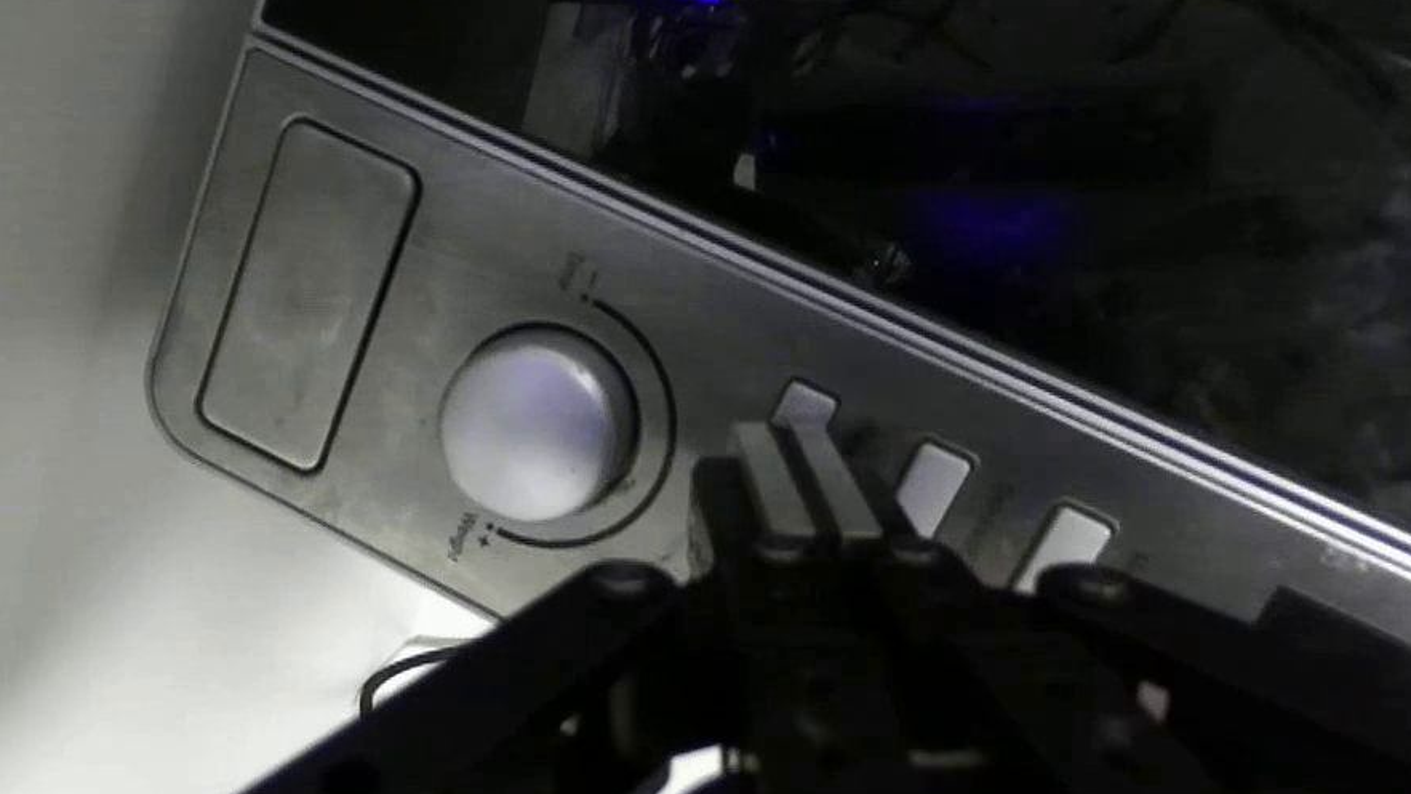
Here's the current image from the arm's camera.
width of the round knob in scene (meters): 0.033
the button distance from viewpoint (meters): 0.184
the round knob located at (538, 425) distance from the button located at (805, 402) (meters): 0.043
